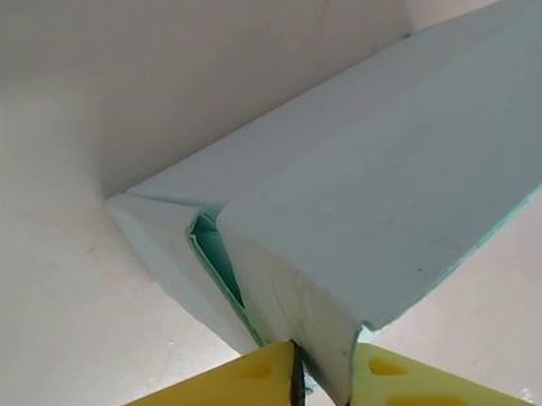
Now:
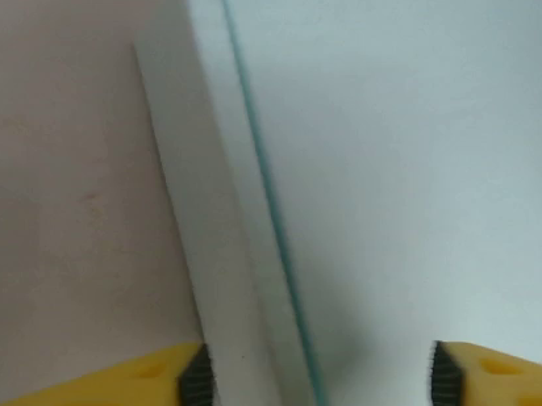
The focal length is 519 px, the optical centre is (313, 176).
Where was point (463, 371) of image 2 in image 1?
on the gripper
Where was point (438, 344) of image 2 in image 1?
on the gripper
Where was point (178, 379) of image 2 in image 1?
on the gripper
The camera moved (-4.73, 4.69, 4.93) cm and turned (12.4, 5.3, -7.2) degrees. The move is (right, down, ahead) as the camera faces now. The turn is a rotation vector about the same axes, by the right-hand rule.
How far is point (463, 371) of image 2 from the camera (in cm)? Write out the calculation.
In image 1: it moves with the camera, so can't triangulate
Depth by eye ≈ 7.7 cm
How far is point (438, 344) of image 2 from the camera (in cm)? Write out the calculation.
In image 1: it moves with the camera, so can't triangulate
Depth by eye ≈ 8.8 cm
